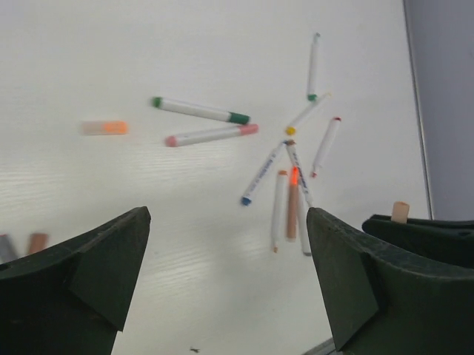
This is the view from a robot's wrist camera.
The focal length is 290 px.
Prompt: Operator check: the orange-ended pen at (293, 194) left or right of TCP?
Response: right

Prompt: fingertips to the green cap at (239, 118), forward component along the gripper's axis only (meters)? Leave out the unit.
Response: 0.214

Prompt: remaining fingertip advance to the orange-ended pen at (293, 194) (meters)? Leave out the unit.
Response: 0.166

Prompt: How far left or right should I steer the arm to line up with the green cap at (239, 118) (meters)? Leave out the unit. Count right as positive.
Response: 0.007

